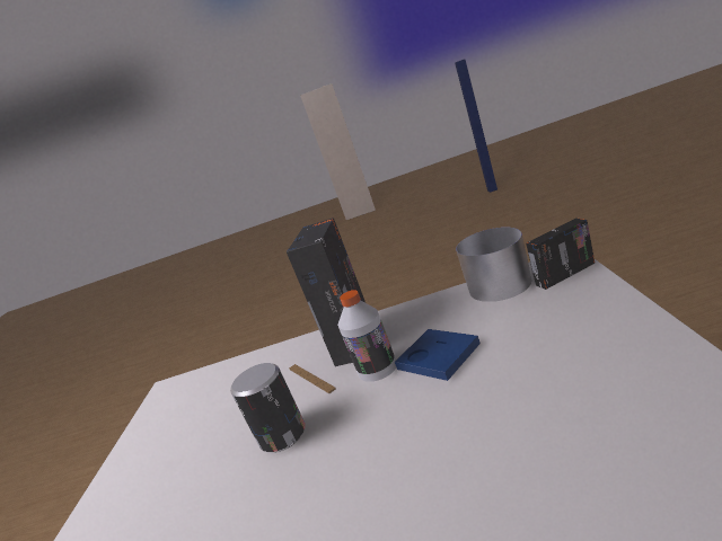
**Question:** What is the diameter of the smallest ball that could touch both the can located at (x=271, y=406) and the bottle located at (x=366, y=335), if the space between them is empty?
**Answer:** 0.114 m

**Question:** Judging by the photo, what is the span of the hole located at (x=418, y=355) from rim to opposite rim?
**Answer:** 0.035 m

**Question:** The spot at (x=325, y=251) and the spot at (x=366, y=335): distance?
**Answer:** 0.147 m

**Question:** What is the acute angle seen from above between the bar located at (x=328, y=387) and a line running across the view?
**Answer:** 53 degrees

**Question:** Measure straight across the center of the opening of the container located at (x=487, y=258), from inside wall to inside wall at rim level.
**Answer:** 0.118 m

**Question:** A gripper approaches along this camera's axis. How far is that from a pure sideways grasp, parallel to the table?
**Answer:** 20 degrees

